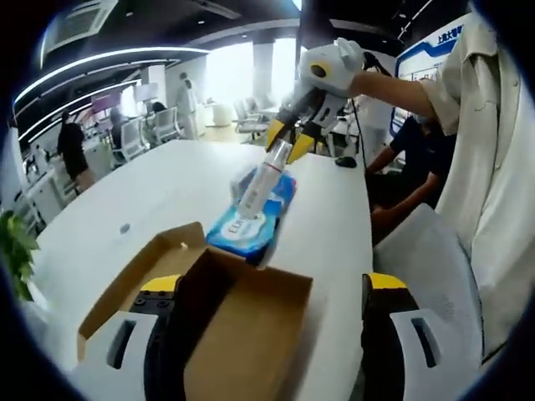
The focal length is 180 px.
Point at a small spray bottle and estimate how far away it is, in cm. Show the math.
Location: (266, 177)
Edges: (245, 217), (285, 141)
Span in the image = sqrt((285 - 245)^2 + (217 - 141)^2) = 86 px
True span ≈ 12.2 cm
Depth = focal length * true span / span in the image = 180 * 12.2 / 86 = 25.5 cm
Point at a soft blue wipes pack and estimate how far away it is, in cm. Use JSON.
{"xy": [246, 237], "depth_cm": 32.1}
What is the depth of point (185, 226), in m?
0.251
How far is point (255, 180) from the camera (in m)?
0.244
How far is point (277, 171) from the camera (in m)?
0.239
